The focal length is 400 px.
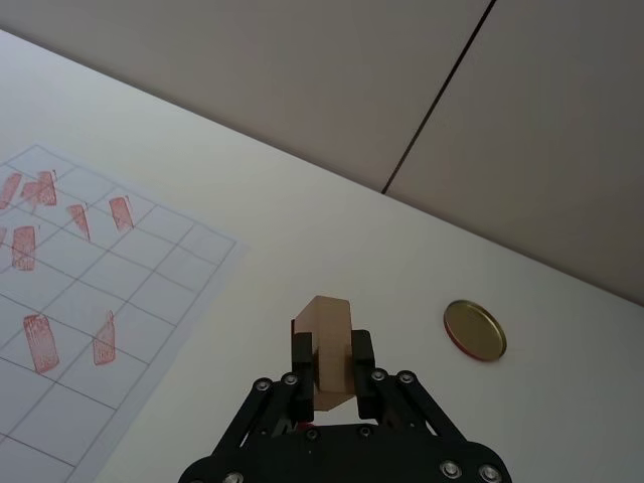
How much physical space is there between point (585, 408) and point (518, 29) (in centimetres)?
37.7

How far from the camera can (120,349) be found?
261 mm

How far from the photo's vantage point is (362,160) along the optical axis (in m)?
0.495

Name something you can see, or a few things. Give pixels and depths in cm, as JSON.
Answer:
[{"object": "stamp", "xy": [327, 347], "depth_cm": 16.5}]

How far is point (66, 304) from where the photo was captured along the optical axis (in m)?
0.265

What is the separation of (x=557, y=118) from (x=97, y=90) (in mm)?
504

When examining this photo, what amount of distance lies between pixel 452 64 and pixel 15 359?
44.8 cm

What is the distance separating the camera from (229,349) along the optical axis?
289mm

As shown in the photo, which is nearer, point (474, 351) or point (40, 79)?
point (474, 351)

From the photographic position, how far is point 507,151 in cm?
46.1

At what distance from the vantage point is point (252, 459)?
101 millimetres

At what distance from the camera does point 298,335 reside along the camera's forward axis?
168mm

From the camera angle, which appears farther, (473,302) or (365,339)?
(473,302)

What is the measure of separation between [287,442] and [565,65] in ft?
1.484

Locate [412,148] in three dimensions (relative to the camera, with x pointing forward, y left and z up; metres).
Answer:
(0.477, -0.106, 0.112)

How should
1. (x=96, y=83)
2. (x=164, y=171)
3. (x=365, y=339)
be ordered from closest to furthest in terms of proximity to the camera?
(x=365, y=339)
(x=164, y=171)
(x=96, y=83)

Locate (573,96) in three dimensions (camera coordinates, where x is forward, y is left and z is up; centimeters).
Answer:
(41.4, -26.3, 15.4)

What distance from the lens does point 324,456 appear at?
10.2cm
